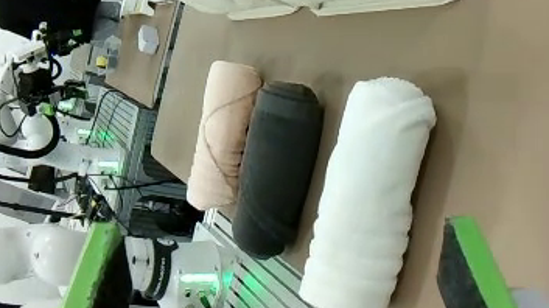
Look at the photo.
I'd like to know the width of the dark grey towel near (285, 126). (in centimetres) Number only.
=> 7.9
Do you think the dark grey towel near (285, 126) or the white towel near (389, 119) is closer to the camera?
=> white towel
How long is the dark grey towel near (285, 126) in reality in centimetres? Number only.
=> 20.7
